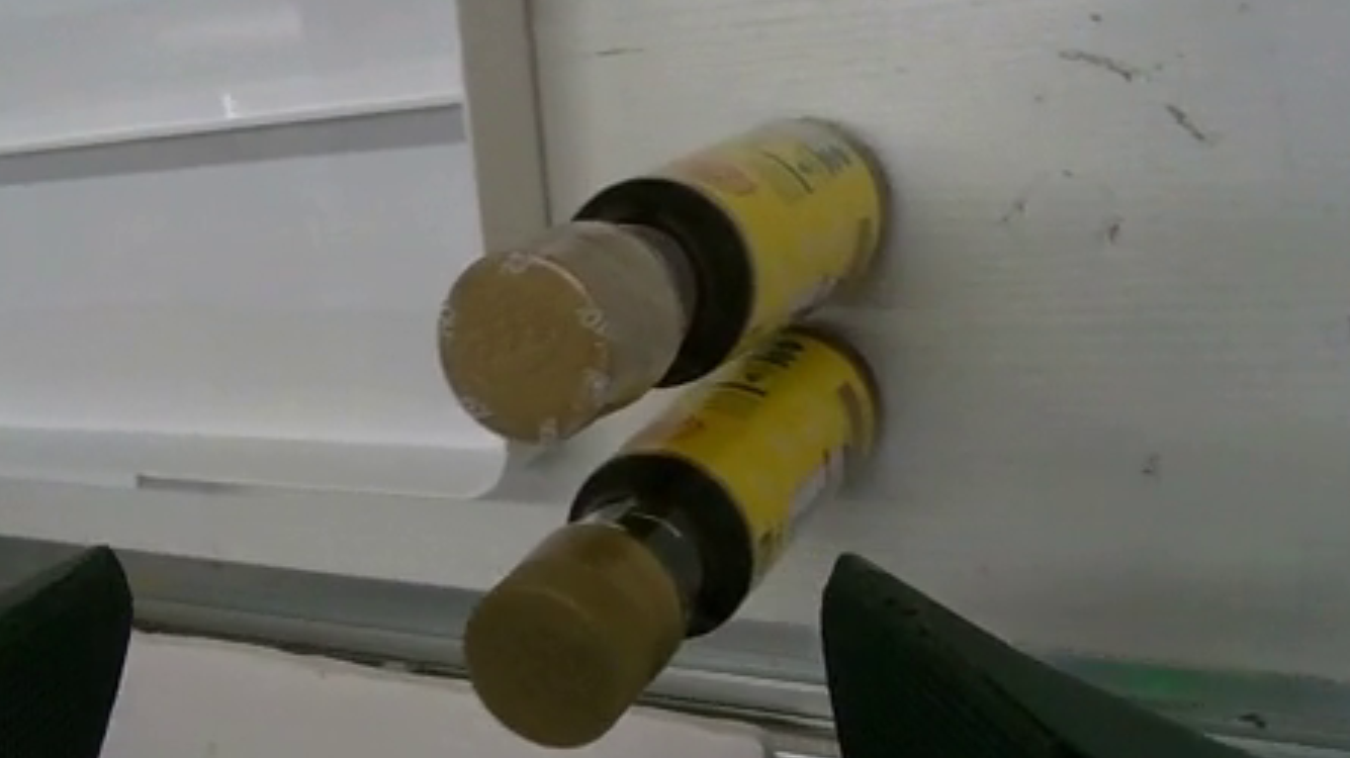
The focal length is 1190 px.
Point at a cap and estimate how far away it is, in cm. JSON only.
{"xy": [565, 641], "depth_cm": 17.7}
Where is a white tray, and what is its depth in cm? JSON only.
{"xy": [135, 16], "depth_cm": 36.2}
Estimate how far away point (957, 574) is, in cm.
30.2
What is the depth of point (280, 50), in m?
0.342
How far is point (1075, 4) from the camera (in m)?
0.252
